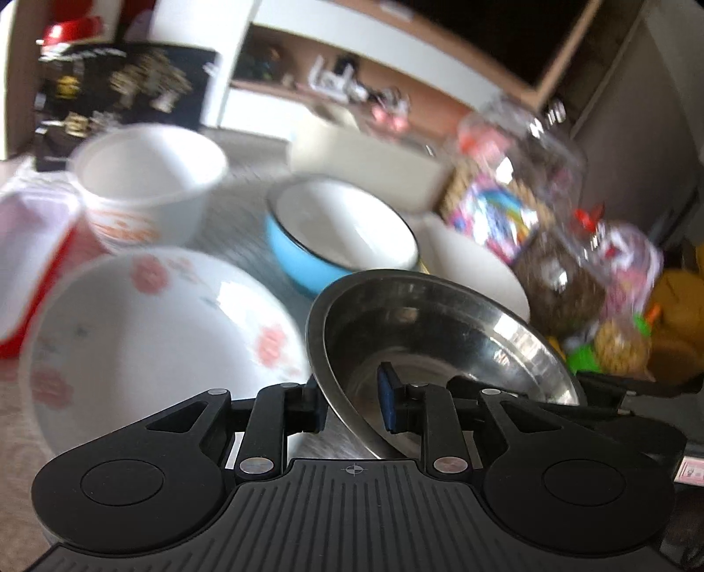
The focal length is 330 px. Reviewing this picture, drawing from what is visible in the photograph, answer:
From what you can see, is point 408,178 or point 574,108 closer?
point 408,178

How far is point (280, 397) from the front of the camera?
9.1cm

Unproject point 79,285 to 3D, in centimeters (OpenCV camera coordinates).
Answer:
(-19.0, -0.4, 16.9)

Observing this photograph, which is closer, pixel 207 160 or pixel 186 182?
pixel 207 160

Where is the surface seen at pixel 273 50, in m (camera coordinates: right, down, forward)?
(-0.407, -1.208, 1.297)

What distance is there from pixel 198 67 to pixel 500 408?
0.425 metres

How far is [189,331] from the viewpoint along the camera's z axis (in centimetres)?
21.9

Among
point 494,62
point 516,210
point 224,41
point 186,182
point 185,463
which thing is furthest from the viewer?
point 494,62

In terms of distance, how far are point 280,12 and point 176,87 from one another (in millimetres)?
1239

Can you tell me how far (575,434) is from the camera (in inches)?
2.44

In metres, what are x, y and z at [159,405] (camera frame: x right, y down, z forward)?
(-0.126, 0.074, 0.177)

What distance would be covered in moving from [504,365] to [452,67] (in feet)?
5.733

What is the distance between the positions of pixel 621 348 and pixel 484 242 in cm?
25.1

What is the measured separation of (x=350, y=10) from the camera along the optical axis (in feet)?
3.579

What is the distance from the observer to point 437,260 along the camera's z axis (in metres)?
0.373

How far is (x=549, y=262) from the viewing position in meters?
0.385

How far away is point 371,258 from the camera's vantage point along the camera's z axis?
1.118 feet

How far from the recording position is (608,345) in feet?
1.037

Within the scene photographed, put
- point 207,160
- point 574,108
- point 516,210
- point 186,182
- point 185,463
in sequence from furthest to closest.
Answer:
1. point 574,108
2. point 516,210
3. point 186,182
4. point 207,160
5. point 185,463

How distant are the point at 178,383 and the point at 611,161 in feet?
11.766

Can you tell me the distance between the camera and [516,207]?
16.20 inches

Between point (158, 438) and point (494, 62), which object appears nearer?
point (158, 438)

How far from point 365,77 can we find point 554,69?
1.239m
